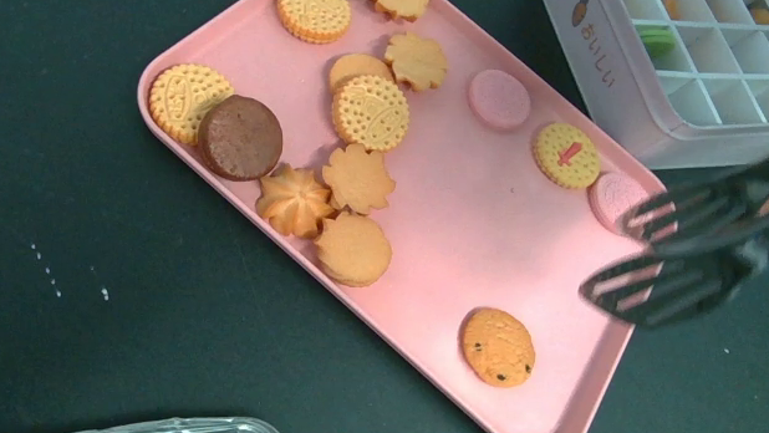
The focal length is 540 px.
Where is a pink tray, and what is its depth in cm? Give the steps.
Pixel: (498, 239)
Opposite edges: (234, 5), (623, 350)
Apparent size = sqrt((623 - 234)^2 + (350 - 5)^2) = 520 px
Physical size ≈ 30.6 cm
Distance from the camera = focal length * physical size / apparent size = 540 * 30.6 / 520 = 31.8 cm
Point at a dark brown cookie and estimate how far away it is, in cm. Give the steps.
Pixel: (242, 139)
Opposite edges: (240, 96), (240, 181)
Apparent size = 181 - 96 = 85 px
Physical size ≈ 4.4 cm
Distance from the camera = focal length * physical size / apparent size = 540 * 4.4 / 85 = 28.0 cm
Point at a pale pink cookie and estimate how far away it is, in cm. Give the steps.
Pixel: (498, 97)
Opposite edges: (475, 76), (522, 123)
Apparent size = sqrt((522 - 475)^2 + (123 - 76)^2) = 66 px
Physical size ≈ 4.4 cm
Distance from the camera = focal length * physical size / apparent size = 540 * 4.4 / 66 = 36.0 cm
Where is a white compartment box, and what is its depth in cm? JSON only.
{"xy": [703, 106], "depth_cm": 36.3}
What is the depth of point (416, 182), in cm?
32.5
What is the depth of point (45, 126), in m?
0.279
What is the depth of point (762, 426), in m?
0.327
